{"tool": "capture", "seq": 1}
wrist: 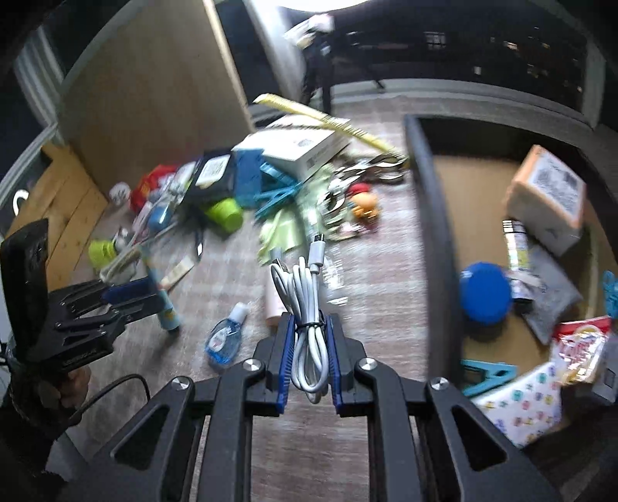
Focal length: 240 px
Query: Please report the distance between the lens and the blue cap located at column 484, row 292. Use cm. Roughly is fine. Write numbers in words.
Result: Fourteen centimetres.
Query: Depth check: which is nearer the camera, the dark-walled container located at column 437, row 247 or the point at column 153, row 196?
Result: The dark-walled container located at column 437, row 247.
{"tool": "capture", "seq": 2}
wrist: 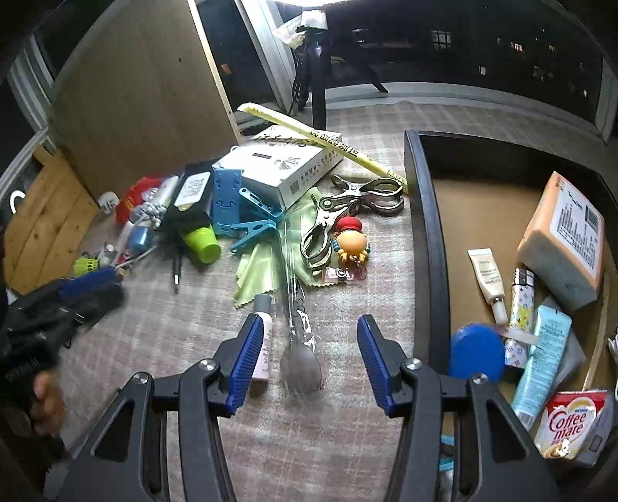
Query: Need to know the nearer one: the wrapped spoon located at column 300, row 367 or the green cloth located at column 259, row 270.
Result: The wrapped spoon.
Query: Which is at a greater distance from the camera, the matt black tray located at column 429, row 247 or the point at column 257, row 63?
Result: The point at column 257, row 63.
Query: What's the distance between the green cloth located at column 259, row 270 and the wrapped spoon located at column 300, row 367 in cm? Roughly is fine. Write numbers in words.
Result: Ten centimetres.
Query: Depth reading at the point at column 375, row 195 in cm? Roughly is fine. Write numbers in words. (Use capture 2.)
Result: Twenty-one centimetres.
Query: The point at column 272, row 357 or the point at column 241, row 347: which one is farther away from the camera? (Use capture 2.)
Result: The point at column 272, row 357.
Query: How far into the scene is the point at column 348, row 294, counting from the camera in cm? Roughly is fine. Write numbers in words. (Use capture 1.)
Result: Twenty centimetres.
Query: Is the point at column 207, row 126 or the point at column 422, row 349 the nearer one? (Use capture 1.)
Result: The point at column 422, row 349.
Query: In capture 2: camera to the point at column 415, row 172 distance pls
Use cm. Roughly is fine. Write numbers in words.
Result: Seventeen centimetres.
